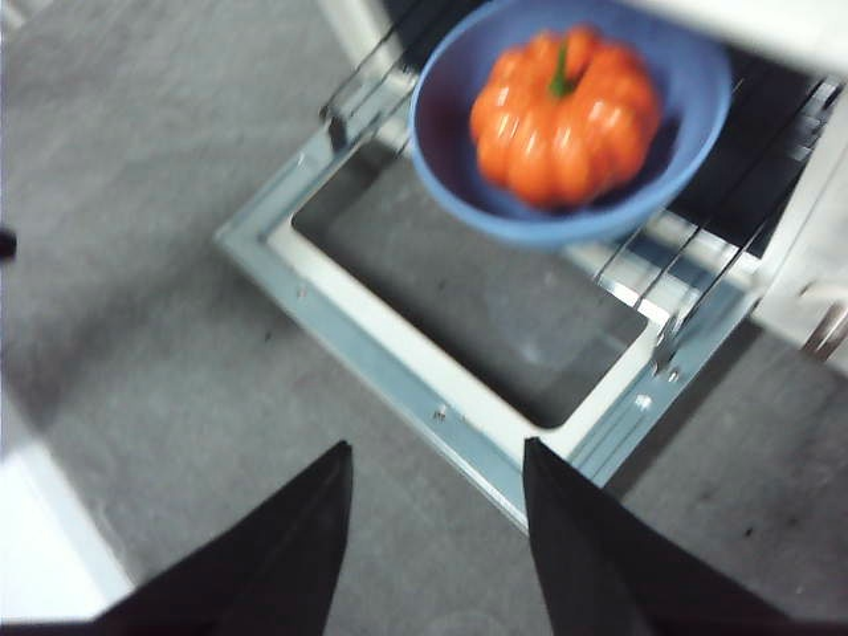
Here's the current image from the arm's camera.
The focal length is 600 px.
- What's the forward offset of the pumpkin from the fingertips along the tool axis? Use inches. Format: JSON
- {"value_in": 6.3}
- how much left or right till im lined up with the pumpkin
Use inches. Format: JSON Use signs: + is left.
- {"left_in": -2.1}
- Need the vertical delta between the gripper's pointing axis and the pumpkin in end-effector coordinates. Use inches. Format: JSON Use signs: + is up.
- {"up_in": 2.4}
